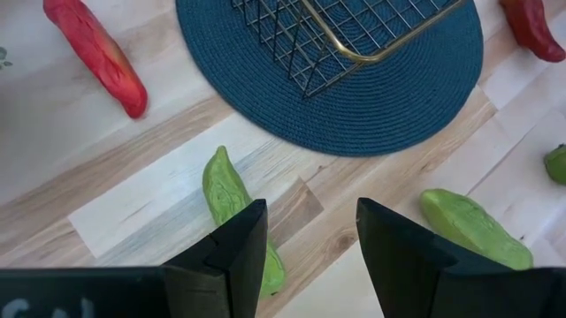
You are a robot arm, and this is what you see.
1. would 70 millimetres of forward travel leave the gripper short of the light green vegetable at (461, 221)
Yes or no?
Yes
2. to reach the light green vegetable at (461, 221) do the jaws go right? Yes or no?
Yes
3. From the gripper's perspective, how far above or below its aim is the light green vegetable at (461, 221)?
Down 89 millimetres
